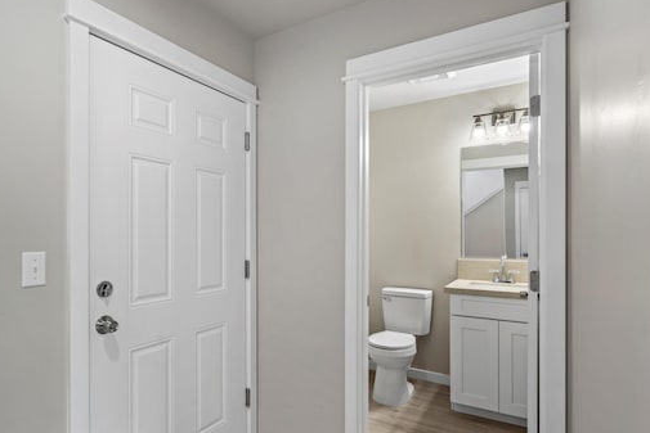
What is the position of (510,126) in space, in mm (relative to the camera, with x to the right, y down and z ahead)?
(1475, -715, 3182)

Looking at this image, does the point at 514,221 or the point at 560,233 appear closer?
the point at 560,233

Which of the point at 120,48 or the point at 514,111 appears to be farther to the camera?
the point at 514,111

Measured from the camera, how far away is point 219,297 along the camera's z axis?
1.96m

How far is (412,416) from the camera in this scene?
267cm

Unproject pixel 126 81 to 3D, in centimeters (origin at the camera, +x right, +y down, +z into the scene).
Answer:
(-83, -56, 152)

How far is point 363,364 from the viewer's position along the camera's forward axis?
1.92 m

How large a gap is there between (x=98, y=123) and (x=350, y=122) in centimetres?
116

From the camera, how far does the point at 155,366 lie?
1589 mm

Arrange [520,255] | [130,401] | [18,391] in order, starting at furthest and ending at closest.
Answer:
1. [520,255]
2. [130,401]
3. [18,391]

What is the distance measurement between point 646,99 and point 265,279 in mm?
1938

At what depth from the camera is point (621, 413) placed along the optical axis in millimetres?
656

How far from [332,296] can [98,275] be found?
1132mm

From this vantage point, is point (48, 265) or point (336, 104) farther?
point (336, 104)

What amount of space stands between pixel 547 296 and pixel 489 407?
4.96 feet

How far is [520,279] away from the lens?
307 cm

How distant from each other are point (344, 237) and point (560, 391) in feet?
3.62

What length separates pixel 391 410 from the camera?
2753 mm

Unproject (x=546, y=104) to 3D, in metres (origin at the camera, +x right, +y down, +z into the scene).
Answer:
(0.87, -0.44, 1.59)

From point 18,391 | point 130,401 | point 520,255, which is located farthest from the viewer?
point 520,255

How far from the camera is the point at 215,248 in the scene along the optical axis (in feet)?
6.42

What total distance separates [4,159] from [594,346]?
1795 mm

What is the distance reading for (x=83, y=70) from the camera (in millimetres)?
1347
